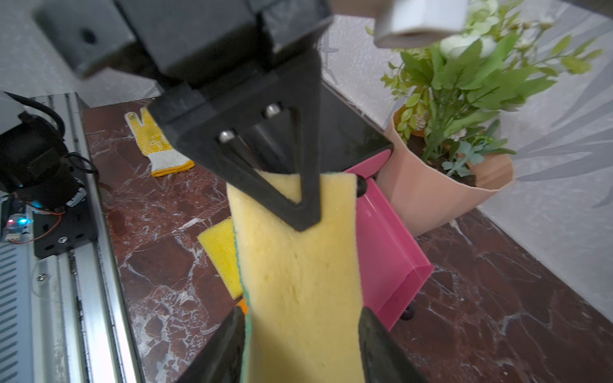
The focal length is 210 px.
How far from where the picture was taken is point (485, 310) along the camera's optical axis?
38.7cm

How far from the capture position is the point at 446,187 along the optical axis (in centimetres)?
30.0

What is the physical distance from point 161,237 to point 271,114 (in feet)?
1.199

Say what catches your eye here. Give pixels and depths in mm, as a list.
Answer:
- sponge (298,265): 112 mm

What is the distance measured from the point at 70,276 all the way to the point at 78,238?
52 mm

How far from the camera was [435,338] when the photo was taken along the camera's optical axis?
34.7 cm

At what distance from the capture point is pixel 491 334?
0.365 metres

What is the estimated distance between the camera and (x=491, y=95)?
270 mm

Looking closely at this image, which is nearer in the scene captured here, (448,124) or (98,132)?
(448,124)

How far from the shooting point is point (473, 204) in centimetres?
32.0

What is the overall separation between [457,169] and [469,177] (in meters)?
0.048

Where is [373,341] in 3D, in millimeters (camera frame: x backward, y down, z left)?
(-75, 48, -26)

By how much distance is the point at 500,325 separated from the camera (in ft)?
1.236

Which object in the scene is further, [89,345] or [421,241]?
[421,241]

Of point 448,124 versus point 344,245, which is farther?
point 448,124

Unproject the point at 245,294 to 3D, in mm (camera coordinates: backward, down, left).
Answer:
(-106, 46, 27)

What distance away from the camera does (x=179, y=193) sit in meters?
0.417

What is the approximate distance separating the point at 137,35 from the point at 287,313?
4.22 inches
